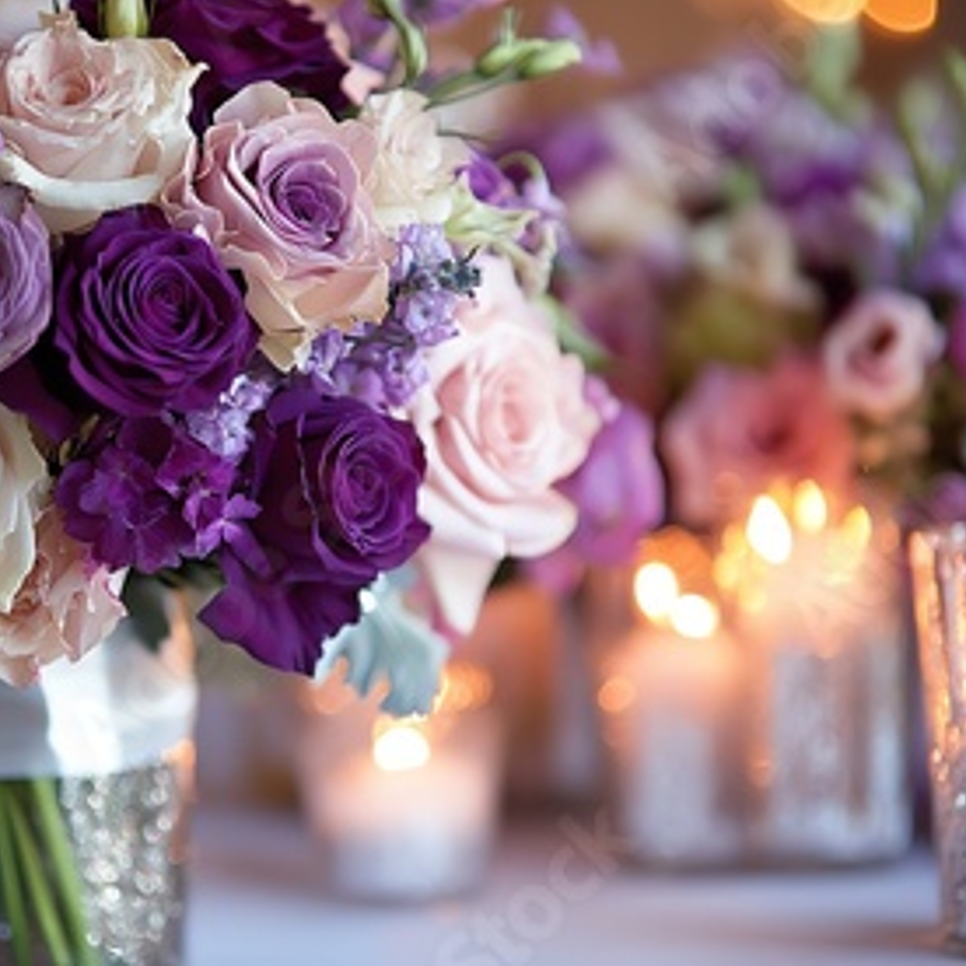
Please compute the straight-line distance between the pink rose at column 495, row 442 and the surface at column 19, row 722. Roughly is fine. Roughly 128 millimetres
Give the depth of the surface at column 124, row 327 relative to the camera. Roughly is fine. Roughly 661 millimetres
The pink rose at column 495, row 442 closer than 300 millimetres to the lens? No
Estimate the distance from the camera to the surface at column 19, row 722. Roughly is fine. Roughly 747 millimetres
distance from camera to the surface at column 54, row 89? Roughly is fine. Roughly 675 millimetres
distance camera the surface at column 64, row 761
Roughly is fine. Roughly 753 millimetres
